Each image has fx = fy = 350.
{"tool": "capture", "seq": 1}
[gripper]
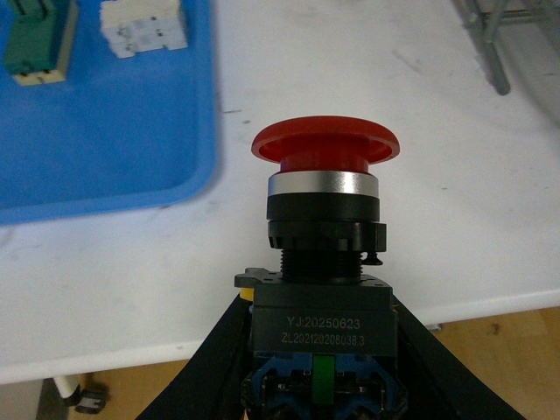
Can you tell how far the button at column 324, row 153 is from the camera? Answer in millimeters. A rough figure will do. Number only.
79
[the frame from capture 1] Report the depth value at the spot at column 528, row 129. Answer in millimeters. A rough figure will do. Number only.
313
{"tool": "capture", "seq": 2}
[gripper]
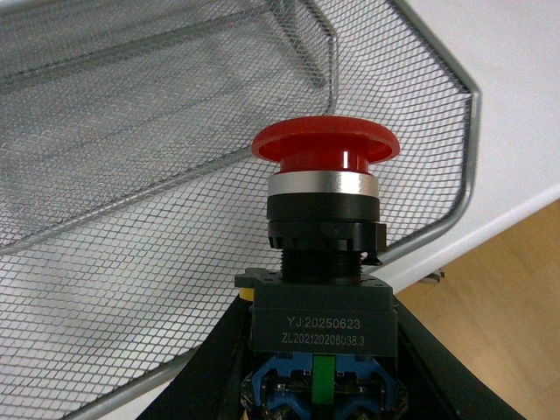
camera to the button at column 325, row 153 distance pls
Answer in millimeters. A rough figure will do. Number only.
82
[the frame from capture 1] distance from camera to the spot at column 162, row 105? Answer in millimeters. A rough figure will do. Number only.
328
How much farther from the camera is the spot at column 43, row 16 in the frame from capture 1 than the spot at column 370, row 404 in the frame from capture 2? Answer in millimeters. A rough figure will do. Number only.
271
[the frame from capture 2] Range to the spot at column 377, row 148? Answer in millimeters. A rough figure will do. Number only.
85
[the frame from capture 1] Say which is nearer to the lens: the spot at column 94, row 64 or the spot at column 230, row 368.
spot at column 230, row 368
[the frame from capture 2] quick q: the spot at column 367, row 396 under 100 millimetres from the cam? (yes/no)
Yes.
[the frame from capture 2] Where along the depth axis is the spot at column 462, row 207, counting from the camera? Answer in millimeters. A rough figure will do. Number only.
147
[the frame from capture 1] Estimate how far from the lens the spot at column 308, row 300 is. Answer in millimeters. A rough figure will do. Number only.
73
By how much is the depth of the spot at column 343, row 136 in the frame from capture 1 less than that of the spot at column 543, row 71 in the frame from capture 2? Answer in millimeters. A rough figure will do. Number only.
253
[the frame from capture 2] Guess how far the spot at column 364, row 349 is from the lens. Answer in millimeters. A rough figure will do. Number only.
72
